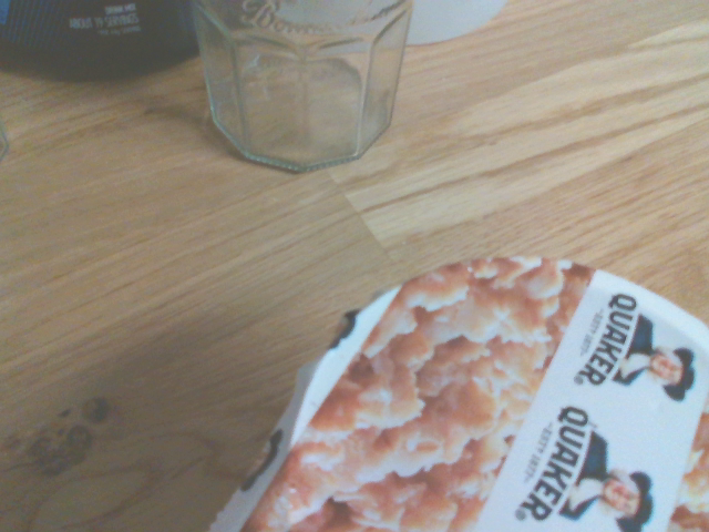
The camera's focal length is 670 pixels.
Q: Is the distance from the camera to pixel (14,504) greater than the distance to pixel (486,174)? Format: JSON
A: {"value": false}
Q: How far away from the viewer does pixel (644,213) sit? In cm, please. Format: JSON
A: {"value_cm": 27.6}
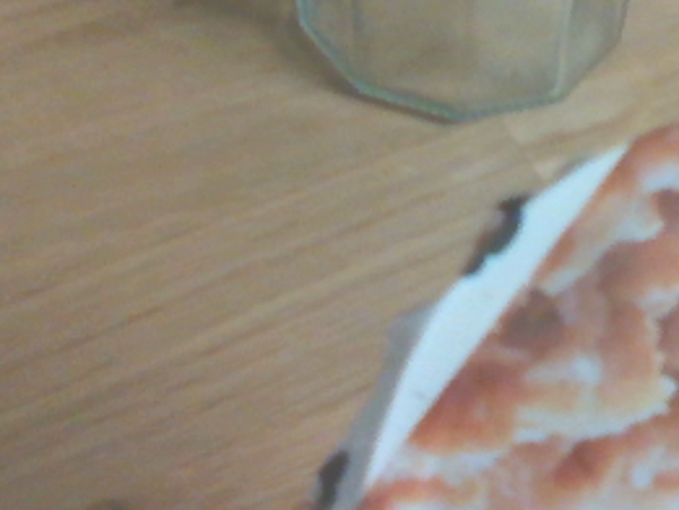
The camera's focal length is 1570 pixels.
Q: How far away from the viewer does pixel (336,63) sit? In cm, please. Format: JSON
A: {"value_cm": 34.2}
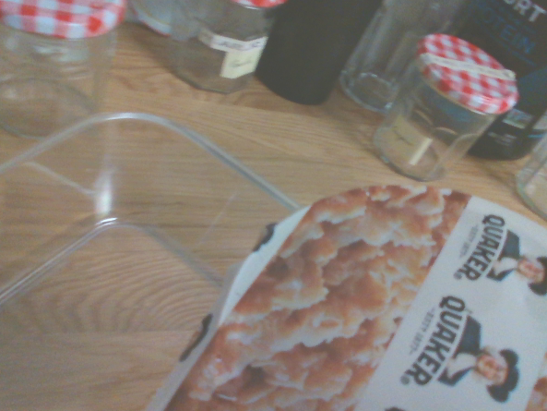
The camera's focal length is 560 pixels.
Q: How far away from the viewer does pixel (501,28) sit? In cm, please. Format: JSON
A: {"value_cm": 45.3}
